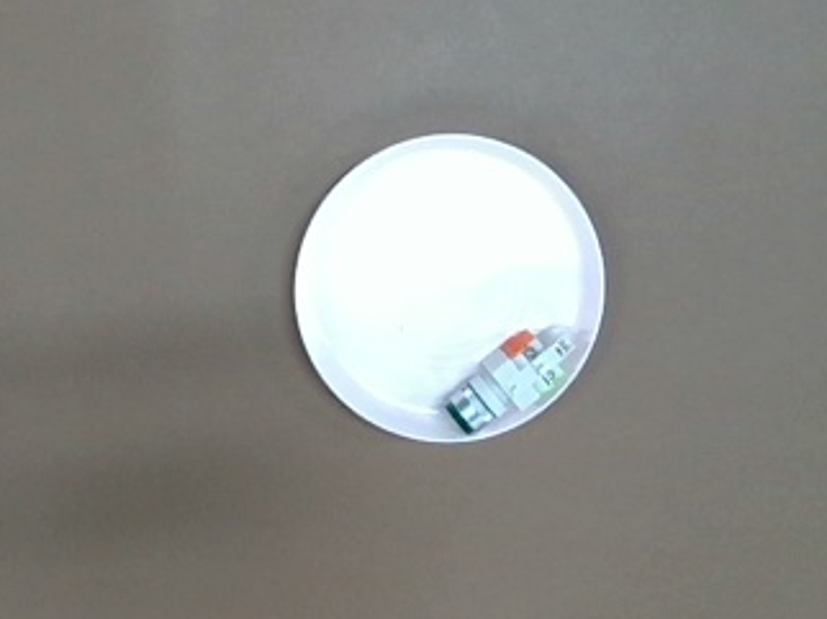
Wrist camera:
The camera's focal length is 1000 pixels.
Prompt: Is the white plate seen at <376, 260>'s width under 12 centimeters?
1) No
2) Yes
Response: 1)

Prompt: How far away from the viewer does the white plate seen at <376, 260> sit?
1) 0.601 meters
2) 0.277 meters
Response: 1)

